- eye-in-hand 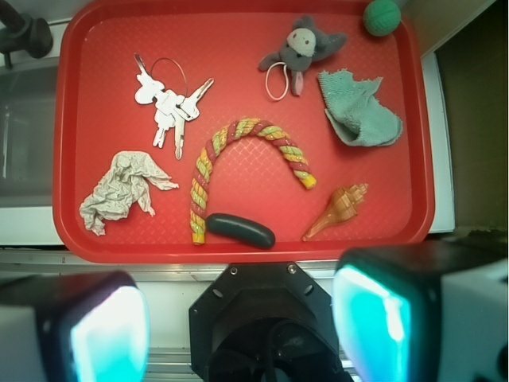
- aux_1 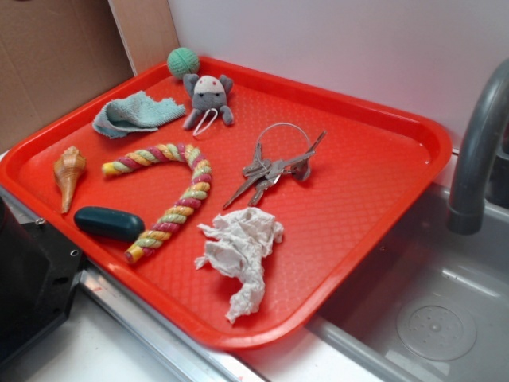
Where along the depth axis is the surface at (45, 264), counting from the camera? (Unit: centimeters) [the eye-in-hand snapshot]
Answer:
approximately 28.8cm
